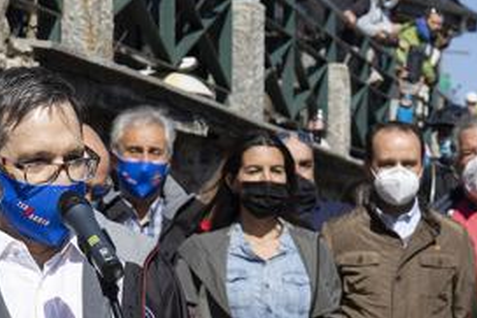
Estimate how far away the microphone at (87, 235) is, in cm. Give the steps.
Edges: (65, 193), (118, 286)
Physical span across the view ≈ 20.9 cm
Apparent span = sqrt((118 - 65)^2 + (286 - 193)^2) = 107 px
Focal length ≈ 1280 px
Depth = focal length * physical span / apparent span = 1280 * 20.9 / 107 = 250.0 cm
